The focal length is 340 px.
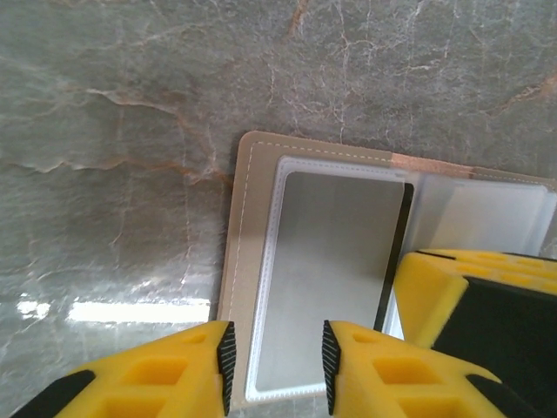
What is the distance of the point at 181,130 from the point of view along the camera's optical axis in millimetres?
104

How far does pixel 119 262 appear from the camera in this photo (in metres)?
0.109

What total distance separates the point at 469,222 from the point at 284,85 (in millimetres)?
106

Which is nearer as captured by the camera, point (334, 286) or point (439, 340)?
point (439, 340)

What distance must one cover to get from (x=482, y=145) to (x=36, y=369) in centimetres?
18.8

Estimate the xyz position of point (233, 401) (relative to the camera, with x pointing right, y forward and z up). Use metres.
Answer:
(-0.017, 0.139, -0.078)

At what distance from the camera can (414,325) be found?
0.389 feet

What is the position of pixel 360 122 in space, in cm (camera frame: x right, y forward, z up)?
(3.1, 12.4, 3.2)

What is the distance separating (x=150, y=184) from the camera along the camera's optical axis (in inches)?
4.16

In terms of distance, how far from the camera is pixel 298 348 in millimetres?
143

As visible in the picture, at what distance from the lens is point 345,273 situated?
140 mm

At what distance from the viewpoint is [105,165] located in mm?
100

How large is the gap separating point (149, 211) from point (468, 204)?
0.133 m

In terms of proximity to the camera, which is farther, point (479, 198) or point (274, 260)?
point (479, 198)

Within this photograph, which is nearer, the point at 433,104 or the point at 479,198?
the point at 433,104

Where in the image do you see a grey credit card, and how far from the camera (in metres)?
(339, 261), 0.138 metres

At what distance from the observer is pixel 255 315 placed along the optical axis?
0.131 metres
